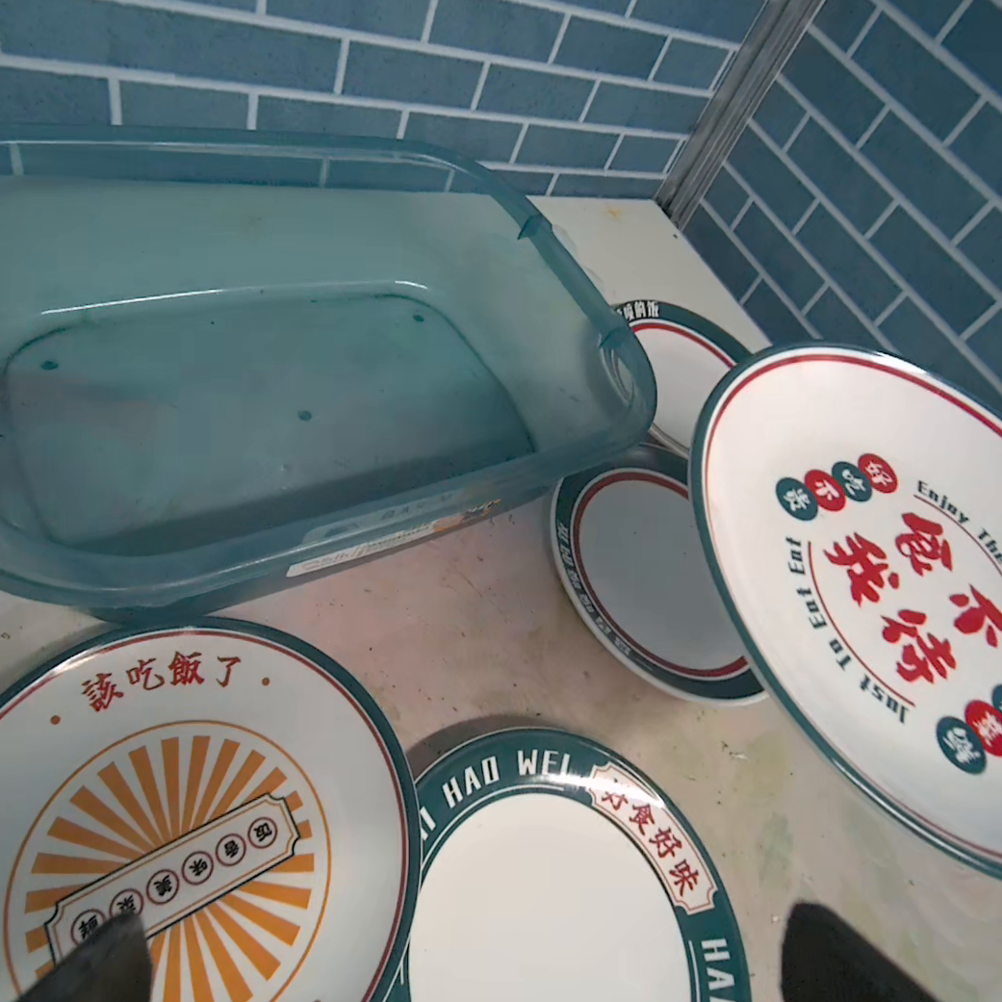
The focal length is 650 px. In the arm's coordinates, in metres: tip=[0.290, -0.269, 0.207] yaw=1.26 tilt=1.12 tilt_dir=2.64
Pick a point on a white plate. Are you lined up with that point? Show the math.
White plate: pixel (183, 780)
Where the gripper would land if it went straight down: (280, 993)
Offset right in the picture ≈ -0.050 m
Offset up in the picture ≈ 0.069 m
Picture right, in the arm's axes = (cos(yaw), sin(yaw)) = (cos(1.26), sin(1.26)) = (0.306, 0.952)
Picture up, in the arm's axes = (-sin(yaw), cos(yaw)) = (-0.952, 0.306)
Move = offset right * picture right + offset up * picture up = -0.050 * (0.306, 0.952) + 0.069 * (-0.952, 0.306) = (-0.081, -0.026) m
Target = tip + move = (0.290, -0.269) + (-0.081, -0.026) = (0.209, -0.295) m
Length of the move = sqrt((-0.081)^2 + (-0.026)^2) = 0.085 m
Lined up (within 0.02 m)? 0.085 >= 0.02, so no
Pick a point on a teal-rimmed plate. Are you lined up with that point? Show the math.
Teal-rimmed plate: pixel (575, 976)
Where the gripper would land if it went straight down: (280, 993)
Offset right in the picture ≈ 0.127 m
Offset up in the picture ≈ 0.008 m
Picture right, in the arm's axes = (cos(yaw), sin(yaw)) = (cos(1.26), sin(1.26)) = (0.306, 0.952)
Picture up, in the arm's axes = (-sin(yaw), cos(yaw)) = (-0.952, 0.306)
Move = offset right * picture right + offset up * picture up = 0.127 * (0.306, 0.952) + 0.008 * (-0.952, 0.306) = (0.031, 0.123) m
Target = tip + move = (0.290, -0.269) + (0.031, 0.123) = (0.321, -0.146) m
Length of the move = sqrt(0.031^2 + 0.123^2) = 0.127 m
Lined up (within 0.02 m)? 0.127 >= 0.02, so no
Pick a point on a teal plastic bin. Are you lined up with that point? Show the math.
Teal plastic bin: pixel (221, 358)
Where the gripper would land if it went straight down: (280, 993)
Offset right in the picture ≈ -0.083 m
Offset up in the picture ≈ 0.292 m
Picture right, in the arm's axes = (cos(yaw), sin(yaw)) = (cos(1.26), sin(1.26)) = (0.306, 0.952)
Picture up, in the arm's axes = (-sin(yaw), cos(yaw)) = (-0.952, 0.306)
Move = offset right * picture right + offset up * picture up = -0.083 * (0.306, 0.952) + 0.292 * (-0.952, 0.306) = (-0.303, 0.010) m
Target = tip + move = (0.290, -0.269) + (-0.303, 0.010) = (-0.013, -0.259) m
Length of the move = sqrt((-0.303)^2 + 0.010^2) = 0.303 m
Lined up (within 0.02 m)? 0.303 >= 0.02, so no
